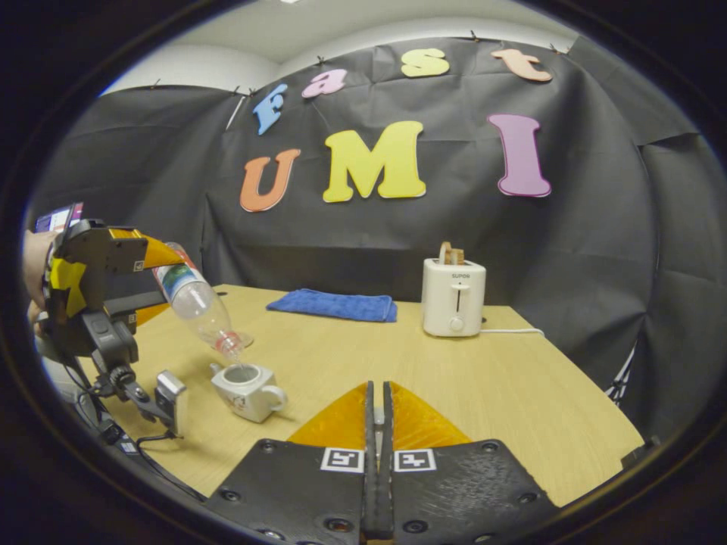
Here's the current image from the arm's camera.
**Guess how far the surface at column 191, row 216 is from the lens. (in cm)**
99.3

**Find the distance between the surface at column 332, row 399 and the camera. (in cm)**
26.6

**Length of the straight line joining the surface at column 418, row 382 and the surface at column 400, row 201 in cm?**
57.4

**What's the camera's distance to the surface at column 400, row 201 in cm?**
69.2

